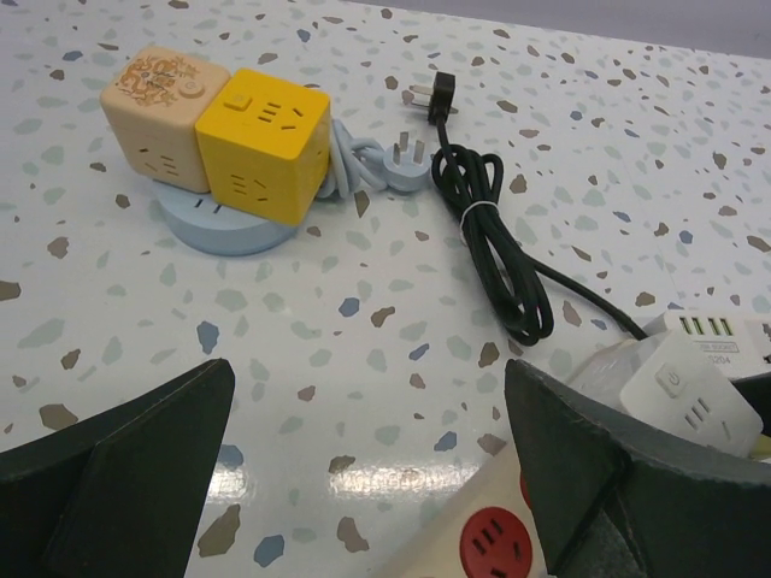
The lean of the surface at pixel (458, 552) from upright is 80°.
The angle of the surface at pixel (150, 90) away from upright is 86°.
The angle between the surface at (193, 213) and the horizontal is 10°.
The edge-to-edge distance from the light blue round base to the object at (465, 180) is 11 centimeters.
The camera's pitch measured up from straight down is 33°.
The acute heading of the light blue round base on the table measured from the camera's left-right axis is 10°.
